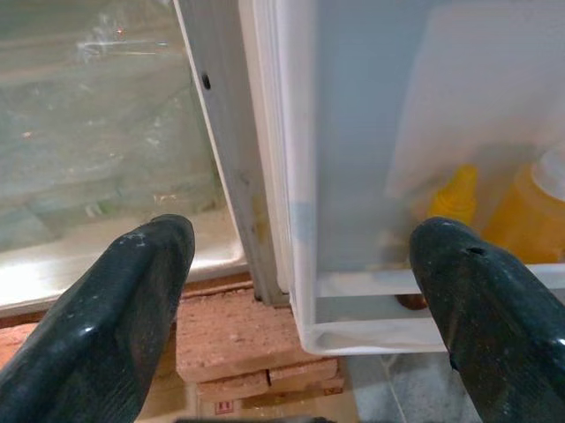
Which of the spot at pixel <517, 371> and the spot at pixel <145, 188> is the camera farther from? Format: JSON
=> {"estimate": "spot at pixel <145, 188>"}
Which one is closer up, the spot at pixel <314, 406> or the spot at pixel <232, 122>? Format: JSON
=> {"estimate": "spot at pixel <232, 122>"}
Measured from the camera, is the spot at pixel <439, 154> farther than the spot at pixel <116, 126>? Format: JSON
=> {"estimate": false}
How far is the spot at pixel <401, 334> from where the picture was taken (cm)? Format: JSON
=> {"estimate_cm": 27.0}
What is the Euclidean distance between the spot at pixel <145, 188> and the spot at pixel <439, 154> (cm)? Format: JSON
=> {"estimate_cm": 33.4}
